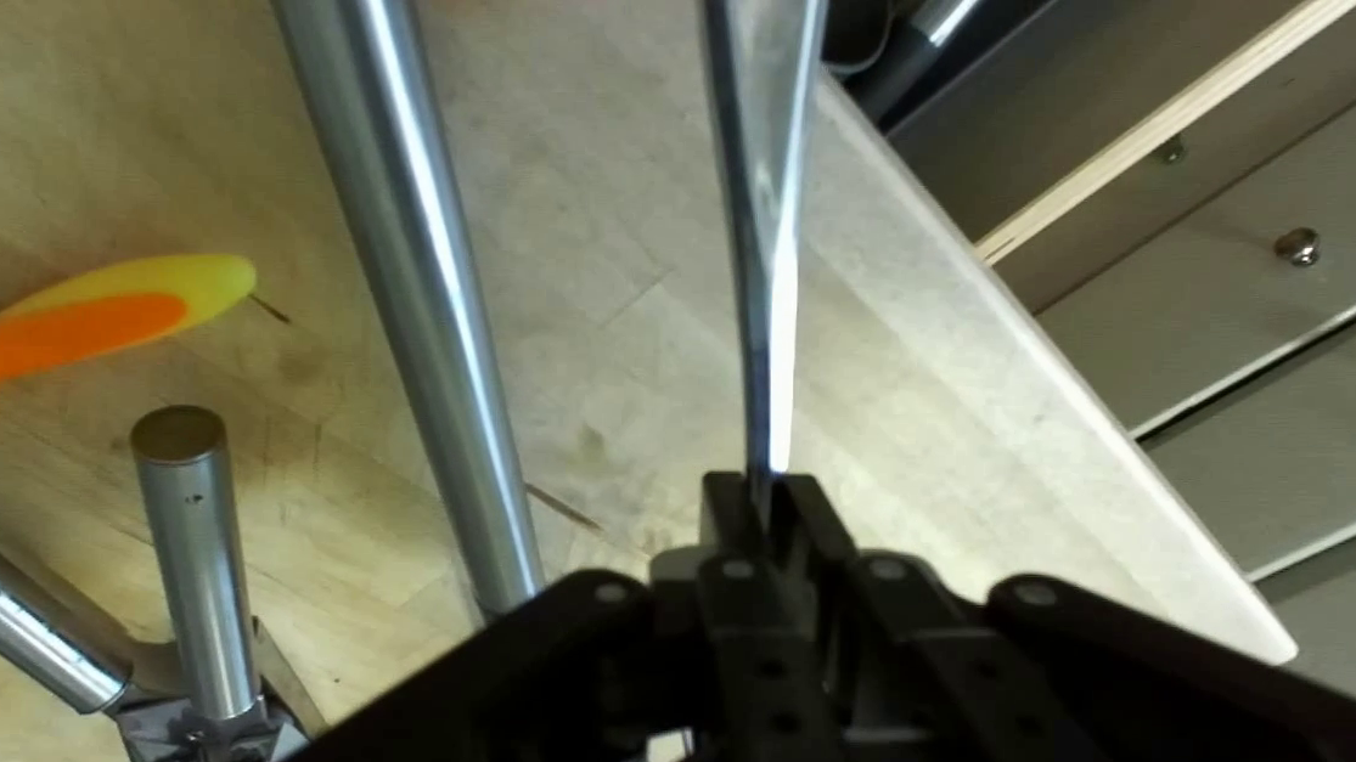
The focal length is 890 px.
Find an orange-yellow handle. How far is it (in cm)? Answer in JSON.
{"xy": [65, 328], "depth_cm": 18.0}
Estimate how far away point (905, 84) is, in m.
0.302
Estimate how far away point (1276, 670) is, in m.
0.105
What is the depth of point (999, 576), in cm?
26.7
